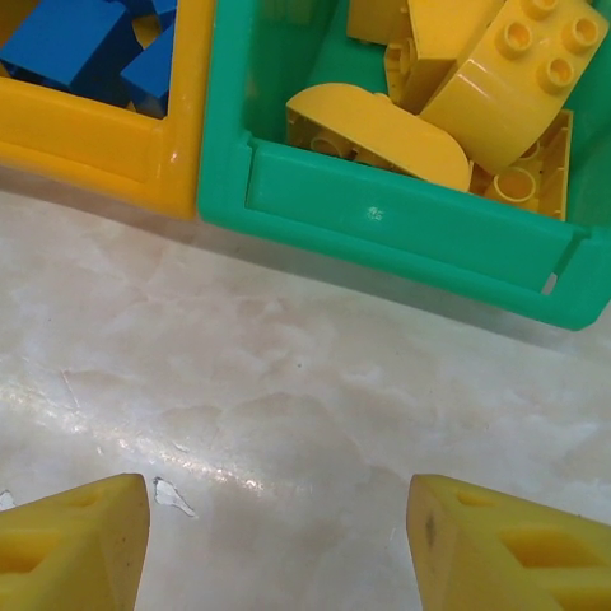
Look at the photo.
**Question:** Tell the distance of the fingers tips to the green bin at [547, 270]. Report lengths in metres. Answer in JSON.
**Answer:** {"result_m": 0.098}

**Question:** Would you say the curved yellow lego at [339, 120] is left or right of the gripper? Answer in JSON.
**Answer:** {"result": "right"}

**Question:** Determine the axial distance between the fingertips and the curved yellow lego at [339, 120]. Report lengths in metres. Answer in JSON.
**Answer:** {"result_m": 0.100}

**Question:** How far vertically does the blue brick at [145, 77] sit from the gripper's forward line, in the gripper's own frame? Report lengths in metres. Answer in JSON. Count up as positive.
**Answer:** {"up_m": 0.070}

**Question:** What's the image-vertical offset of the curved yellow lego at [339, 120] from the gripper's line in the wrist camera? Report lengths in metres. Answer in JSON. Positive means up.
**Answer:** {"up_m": 0.058}

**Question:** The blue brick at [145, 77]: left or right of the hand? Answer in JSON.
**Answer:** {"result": "left"}

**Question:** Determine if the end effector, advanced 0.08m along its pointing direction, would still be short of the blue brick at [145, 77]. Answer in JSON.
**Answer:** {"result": true}

